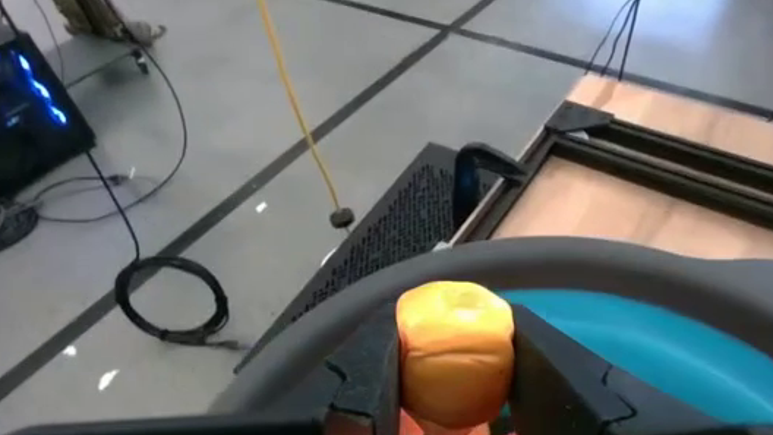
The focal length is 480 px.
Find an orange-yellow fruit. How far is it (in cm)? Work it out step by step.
Pixel: (453, 315)
Edge pixels: (453, 281), (459, 430)
Span in the image = sqrt((459 - 453)^2 + (430 - 281)^2) = 149 px
True span ≈ 3.1 cm
Depth = focal length * true span / span in the image = 480 * 3.1 / 149 = 10.0 cm
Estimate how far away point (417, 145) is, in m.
1.92
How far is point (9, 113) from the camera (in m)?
1.81
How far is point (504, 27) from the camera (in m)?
2.55
